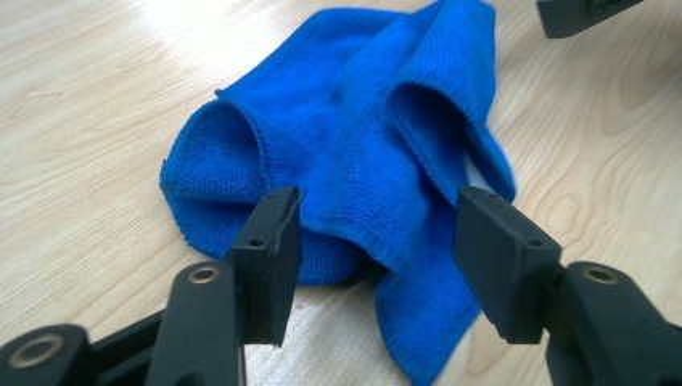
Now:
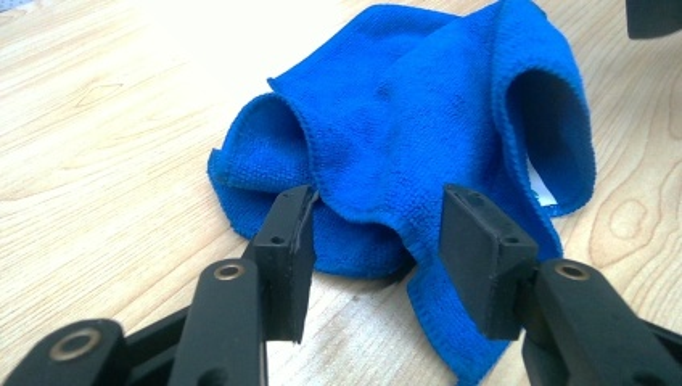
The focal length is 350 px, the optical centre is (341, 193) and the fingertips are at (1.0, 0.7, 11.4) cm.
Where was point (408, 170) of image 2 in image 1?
[362, 178]
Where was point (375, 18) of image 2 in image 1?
[322, 23]
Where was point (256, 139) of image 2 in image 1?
[207, 147]
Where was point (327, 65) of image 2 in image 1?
[277, 72]
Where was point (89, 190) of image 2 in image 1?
[23, 207]
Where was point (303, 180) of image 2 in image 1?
[255, 189]
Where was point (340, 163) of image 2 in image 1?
[294, 168]
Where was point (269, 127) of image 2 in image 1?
[220, 135]
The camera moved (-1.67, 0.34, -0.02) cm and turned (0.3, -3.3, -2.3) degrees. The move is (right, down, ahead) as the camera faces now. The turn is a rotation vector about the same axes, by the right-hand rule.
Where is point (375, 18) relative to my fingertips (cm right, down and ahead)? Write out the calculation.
In image 1: (322, 23)
Lens distortion: small
Without the rotation = (322, 23) rotated by (-0.3, 3.3, 2.3) degrees = (349, 25)
Parallax in x = 349 - 375 = -26 px
Pixels from centre = 349 - 341 = 8 px
Depth = (focal length × move right - pixels from centre × move ahead) / parallax = (350 × (-1.67) - 8 × (-0.02)) / (-26) = (-584.5 - (-0.16)) / (-26) = -584.34 / (-26) = 22.5 cm
Right of the camera = (x - centre x) × depth / focal length = (375 - 341) × 22.5 / 350 = 2.2 cm
Down from the camera = (y - centre y) × depth / focal length = (18 - 193) × 22.5 / 350 = -11.2 cm
From the fingertips = (right, down, depth) - fingertips = (2.2, -11.2, 22.5) - (1.0, 0.7, 11.4) = (1.2, -11.9, 11.1) cm
Between the fingers? no
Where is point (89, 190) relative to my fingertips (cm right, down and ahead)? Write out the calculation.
In image 1: (23, 207)
Lens distortion: small
Without the rotation = (23, 207) rotated by (-0.3, 3.3, 2.3) degrees = (58, 196)
Parallax in x = 58 - 89 = -31 px
Pixels from centre = 58 - 341 = -283 px
Depth = (focal length × move right - pixels from centre × move ahead) / parallax = (350 × (-1.67) - (-283) × (-0.02)) / (-31) = (-584.5 - 5.66) / (-31) = -590.16 / (-31) = 19.0 cm
Right of the camera = (x - centre x) × depth / focal length = (89 - 341) × 19.0 / 350 = -13.7 cm
Down from the camera = (y - centre y) × depth / focal length = (190 - 193) × 19.0 / 350 = -0.2 cm
From the fingertips = (right, down, depth) - fingertips = (-13.7, -0.2, 19.0) - (1.0, 0.7, 11.4) = (-14.7, -0.9, 7.6) cm
Between the fingers? no
